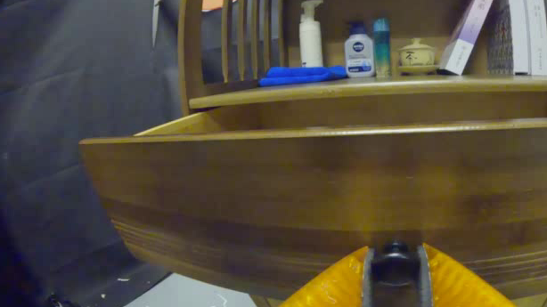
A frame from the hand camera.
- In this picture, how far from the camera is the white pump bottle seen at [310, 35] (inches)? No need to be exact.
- About 21 inches from the camera.
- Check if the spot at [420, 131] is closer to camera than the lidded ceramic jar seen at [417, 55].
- Yep
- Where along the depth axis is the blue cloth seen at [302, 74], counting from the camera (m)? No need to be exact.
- Estimated at 0.50 meters.
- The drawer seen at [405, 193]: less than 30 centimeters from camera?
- Yep
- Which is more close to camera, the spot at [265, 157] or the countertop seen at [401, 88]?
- The spot at [265, 157] is closer to the camera.
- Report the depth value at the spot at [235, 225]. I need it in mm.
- I'd estimate 181 millimeters.
